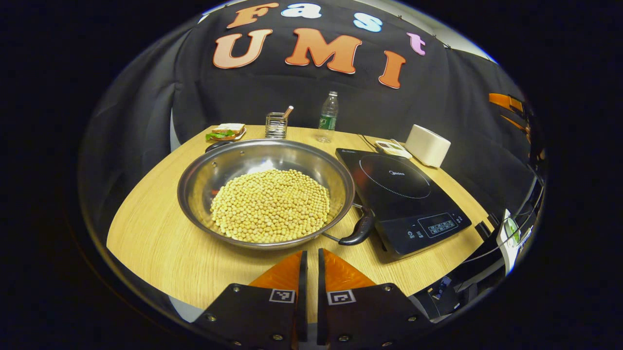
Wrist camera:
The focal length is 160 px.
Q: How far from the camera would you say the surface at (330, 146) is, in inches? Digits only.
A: 22.9
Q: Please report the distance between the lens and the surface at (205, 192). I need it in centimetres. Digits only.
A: 21.6
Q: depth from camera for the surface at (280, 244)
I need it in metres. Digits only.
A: 0.134
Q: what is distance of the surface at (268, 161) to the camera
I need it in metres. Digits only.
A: 0.327
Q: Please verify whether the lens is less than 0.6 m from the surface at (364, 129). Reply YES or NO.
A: NO
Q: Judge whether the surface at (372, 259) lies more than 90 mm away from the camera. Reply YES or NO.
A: YES
